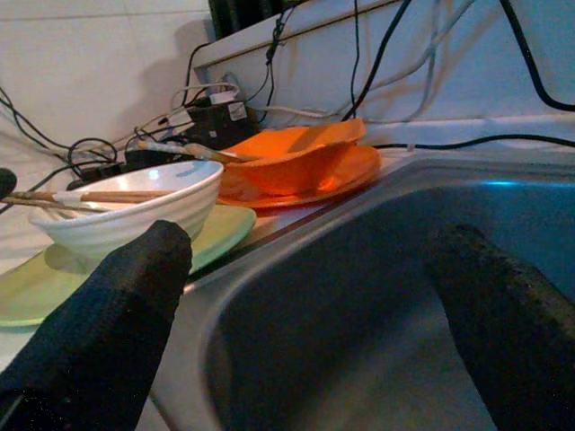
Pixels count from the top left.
Q: Find which of the bowls seen at (135, 211) and the surface at (222, 30) lies farther from the camera.
A: The surface at (222, 30) is more distant.
Q: Is the surface at (360, 46) located more distant from the camera compared to the surface at (237, 171)? Write 1 for yes and 0 for no.
A: 1
Q: Need the farther of the surface at (192, 229) and the surface at (349, 251) from the camera.
A: The surface at (349, 251), it's more distant.
Q: What distance is there between the surface at (192, 229) and the surface at (360, 46)?
A: They're about 380 millimetres apart.
